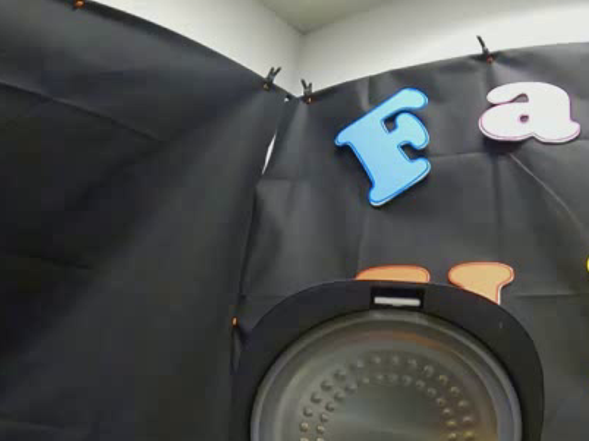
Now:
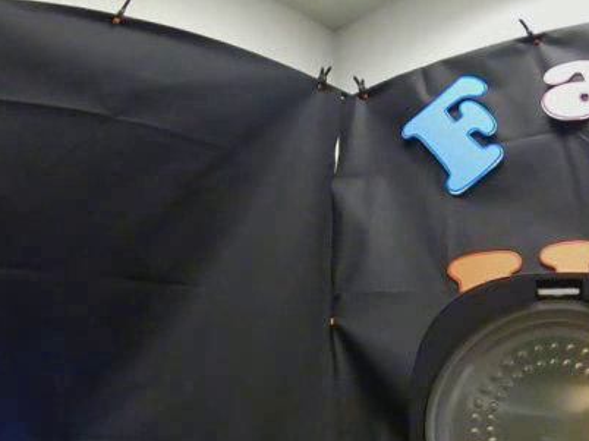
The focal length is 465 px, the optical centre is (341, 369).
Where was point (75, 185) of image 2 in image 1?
[2, 161]
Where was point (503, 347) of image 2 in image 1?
[337, 355]
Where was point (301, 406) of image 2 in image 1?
[191, 404]
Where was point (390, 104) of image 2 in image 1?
[331, 110]
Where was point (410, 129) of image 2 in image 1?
[344, 136]
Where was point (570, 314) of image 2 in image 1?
[411, 326]
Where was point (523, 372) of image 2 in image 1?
[359, 384]
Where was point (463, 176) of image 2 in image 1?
[386, 188]
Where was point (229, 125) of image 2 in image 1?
[165, 115]
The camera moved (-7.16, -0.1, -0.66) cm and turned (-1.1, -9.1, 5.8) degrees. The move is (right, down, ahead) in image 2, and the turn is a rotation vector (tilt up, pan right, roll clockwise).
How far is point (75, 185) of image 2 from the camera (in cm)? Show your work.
Same point in image 1: (2, 161)
Lens distortion: too large to triangulate
Depth ≈ 69.7 cm
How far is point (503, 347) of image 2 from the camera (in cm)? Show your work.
Same point in image 1: (337, 355)
Lens distortion: too large to triangulate
Depth ≈ 32.1 cm
